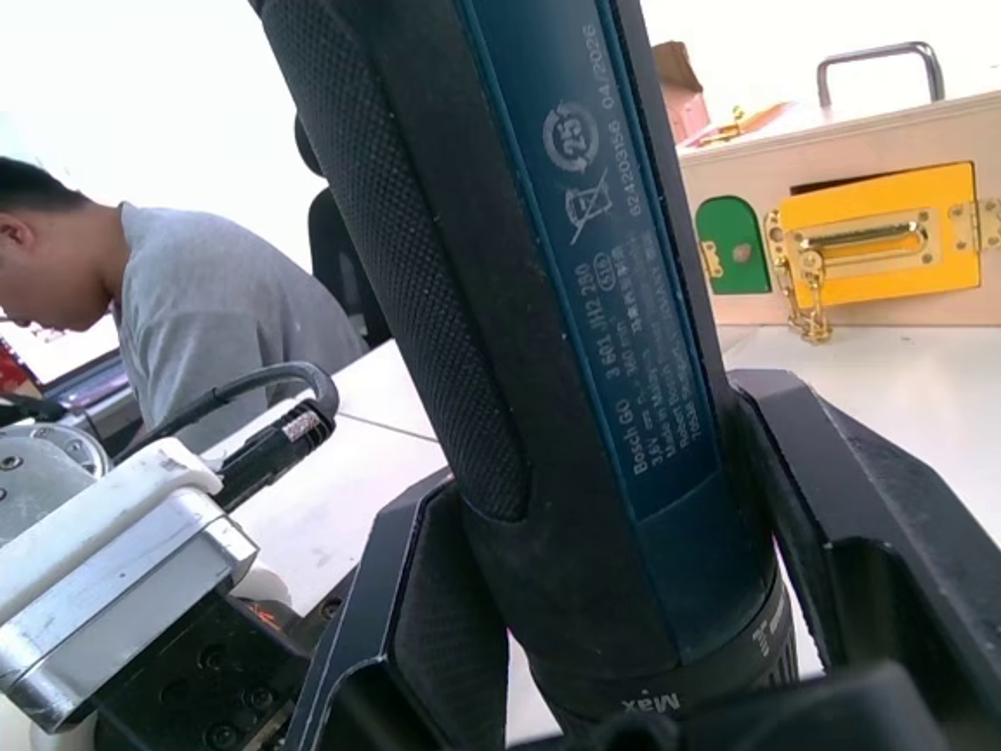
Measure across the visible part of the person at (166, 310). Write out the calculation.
Real size ≈ 27.2 cm
Endpoints: (139, 410), (195, 211)
Size in pixels = √((195 − 139)² + (410 − 211)²) = 207 px
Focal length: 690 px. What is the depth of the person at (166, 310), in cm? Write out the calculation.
Depth = focal length × real size ÷ size in pixels = 690 × 27.2 ÷ 207 = 90.7 cm
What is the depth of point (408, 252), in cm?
6.0
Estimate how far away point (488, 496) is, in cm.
7.0
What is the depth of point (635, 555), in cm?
7.0
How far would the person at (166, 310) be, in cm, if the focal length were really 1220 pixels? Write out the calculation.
Depth = focal length × real size ÷ size in pixels = 1220 × 27.2 ÷ 207 = 160.3 cm
